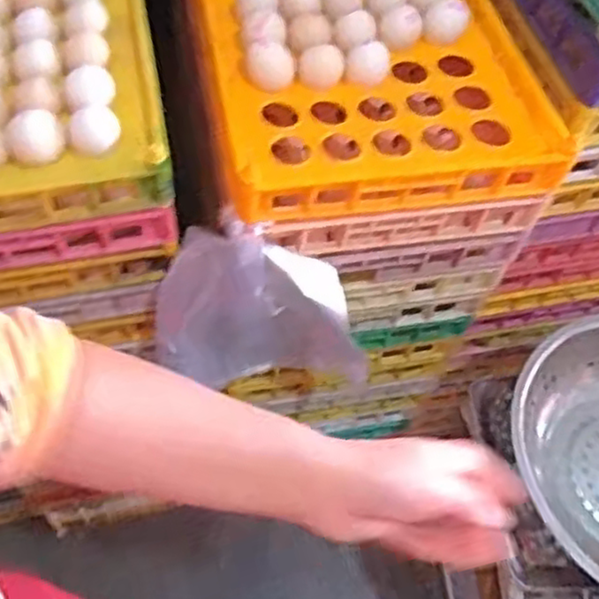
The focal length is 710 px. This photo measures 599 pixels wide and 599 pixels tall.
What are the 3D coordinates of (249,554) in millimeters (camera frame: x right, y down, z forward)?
(-90, 419, 1246)

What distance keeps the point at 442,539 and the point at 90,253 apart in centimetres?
35.2

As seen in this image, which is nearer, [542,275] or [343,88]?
[343,88]

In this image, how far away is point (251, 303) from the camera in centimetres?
65.7

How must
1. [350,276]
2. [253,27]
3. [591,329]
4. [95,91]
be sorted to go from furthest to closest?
1. [591,329]
2. [350,276]
3. [253,27]
4. [95,91]

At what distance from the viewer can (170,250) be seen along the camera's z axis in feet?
2.055

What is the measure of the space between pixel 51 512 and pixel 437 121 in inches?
37.26

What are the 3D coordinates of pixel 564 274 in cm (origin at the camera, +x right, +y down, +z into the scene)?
(32.6, -3.7, 93.4)

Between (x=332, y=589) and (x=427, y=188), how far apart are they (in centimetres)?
85.1

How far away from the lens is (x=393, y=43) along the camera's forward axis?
0.689 meters

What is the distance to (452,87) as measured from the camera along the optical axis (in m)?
0.688

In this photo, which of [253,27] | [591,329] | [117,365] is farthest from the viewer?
[591,329]

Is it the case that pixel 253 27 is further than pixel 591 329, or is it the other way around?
pixel 591 329

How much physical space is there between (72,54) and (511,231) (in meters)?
0.440

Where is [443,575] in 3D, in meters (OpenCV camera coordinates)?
(0.218, 0.427, 1.221)

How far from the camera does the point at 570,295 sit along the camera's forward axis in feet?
3.229

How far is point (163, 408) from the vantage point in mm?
425

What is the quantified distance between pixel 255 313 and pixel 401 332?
0.244 metres

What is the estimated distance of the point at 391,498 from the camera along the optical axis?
0.429 m

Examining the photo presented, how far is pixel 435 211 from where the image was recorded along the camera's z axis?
646 millimetres

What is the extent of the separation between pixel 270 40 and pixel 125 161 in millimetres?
199

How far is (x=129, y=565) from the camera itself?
1.222 metres

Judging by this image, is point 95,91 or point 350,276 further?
point 350,276
